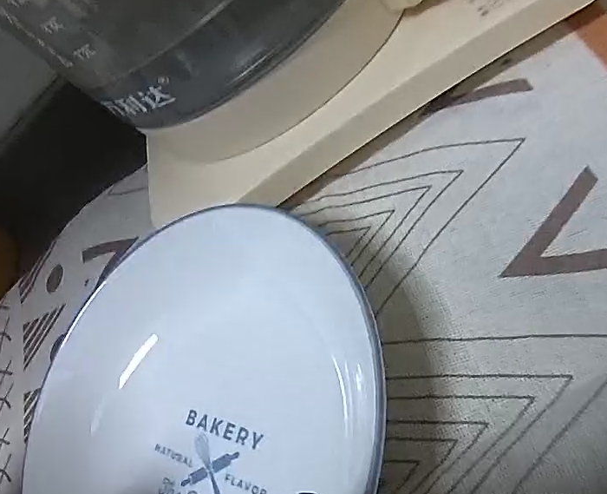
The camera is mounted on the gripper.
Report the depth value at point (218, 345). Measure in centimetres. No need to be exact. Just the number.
24

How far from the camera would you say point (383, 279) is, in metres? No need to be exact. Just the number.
0.22

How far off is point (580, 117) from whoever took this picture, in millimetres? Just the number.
203

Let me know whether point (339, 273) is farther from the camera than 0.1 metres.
yes

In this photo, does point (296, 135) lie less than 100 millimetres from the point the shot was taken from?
no

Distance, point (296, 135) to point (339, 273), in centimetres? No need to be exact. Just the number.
8

